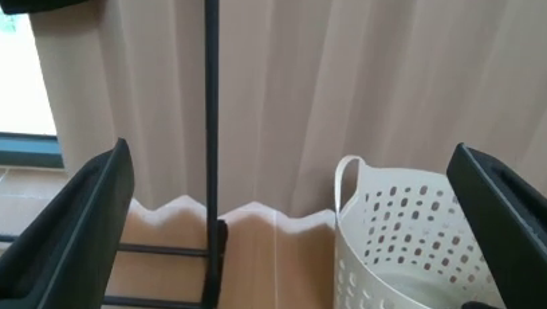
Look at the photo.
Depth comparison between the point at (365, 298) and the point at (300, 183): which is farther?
The point at (300, 183).

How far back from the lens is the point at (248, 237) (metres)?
1.178 m.

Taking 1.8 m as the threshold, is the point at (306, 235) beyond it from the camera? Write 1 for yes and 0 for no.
0

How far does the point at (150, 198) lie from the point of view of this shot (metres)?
1.164 m.

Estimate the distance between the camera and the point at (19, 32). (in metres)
1.216 m.

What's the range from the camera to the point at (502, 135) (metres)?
1.098 m.

